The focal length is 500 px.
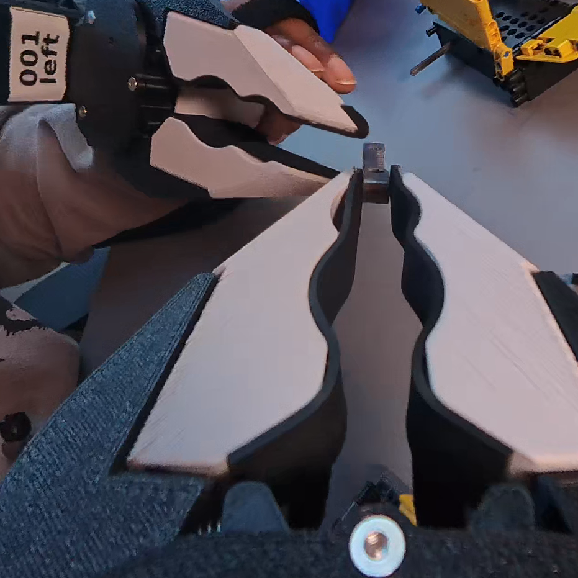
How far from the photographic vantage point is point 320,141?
14.17 inches

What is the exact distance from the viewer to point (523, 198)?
0.769 ft

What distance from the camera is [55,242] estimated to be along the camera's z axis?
0.403 meters

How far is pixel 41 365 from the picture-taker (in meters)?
0.320

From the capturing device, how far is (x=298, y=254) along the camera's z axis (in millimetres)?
100

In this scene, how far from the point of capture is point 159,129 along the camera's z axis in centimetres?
22.5

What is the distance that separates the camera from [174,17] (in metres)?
0.204

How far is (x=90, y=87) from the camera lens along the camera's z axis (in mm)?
244

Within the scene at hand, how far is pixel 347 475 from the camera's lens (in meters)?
0.216

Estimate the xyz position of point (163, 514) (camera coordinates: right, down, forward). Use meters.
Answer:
(-0.013, 0.025, 0.066)
